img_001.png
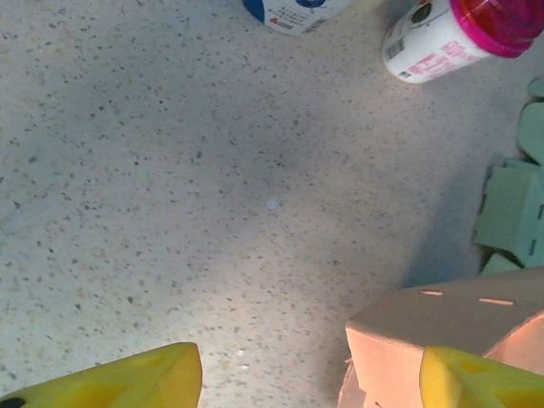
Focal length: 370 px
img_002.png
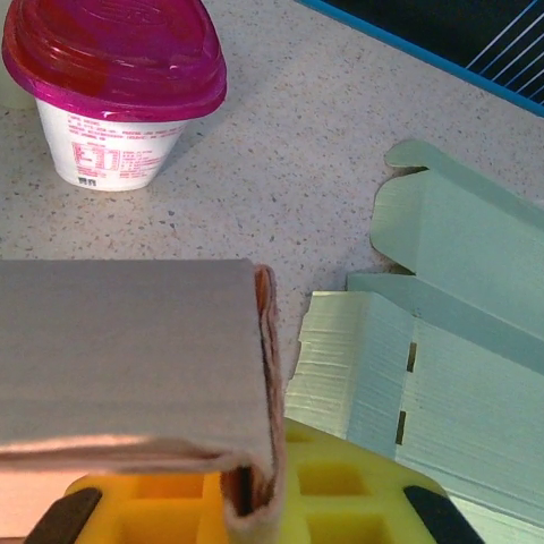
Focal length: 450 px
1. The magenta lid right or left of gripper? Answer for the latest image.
left
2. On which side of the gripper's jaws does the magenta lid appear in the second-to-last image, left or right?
right
